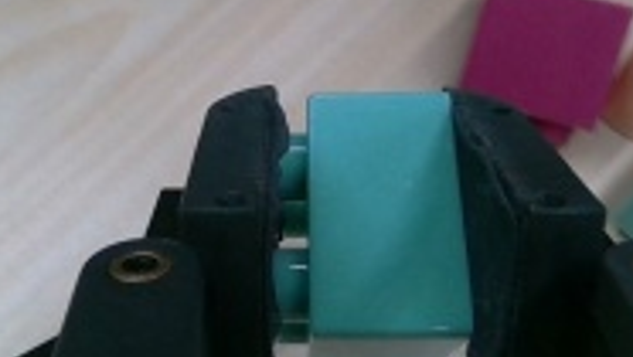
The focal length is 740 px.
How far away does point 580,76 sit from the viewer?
0.535ft

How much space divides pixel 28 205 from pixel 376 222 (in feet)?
0.340

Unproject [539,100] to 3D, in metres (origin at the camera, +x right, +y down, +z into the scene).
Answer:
(0.050, -0.018, 0.166)

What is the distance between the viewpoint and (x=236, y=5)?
0.642ft

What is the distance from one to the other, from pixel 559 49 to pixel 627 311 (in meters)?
0.105

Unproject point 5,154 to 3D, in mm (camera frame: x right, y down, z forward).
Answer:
(-74, -6, 174)

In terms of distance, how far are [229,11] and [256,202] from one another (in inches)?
4.99

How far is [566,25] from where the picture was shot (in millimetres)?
161

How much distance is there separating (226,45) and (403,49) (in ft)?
0.151

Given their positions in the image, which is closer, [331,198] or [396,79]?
[331,198]

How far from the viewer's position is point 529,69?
0.165 m

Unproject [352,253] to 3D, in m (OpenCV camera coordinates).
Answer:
(0.004, 0.009, 0.094)

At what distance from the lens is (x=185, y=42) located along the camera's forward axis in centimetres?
19.0

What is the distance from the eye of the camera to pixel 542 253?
77 mm

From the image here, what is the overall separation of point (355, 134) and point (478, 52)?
73 millimetres

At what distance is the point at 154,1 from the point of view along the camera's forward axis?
0.195 metres

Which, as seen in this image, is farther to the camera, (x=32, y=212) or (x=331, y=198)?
(x=32, y=212)

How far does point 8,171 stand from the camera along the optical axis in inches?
6.77

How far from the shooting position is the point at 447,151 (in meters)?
0.101

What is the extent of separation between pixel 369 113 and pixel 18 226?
3.85 inches
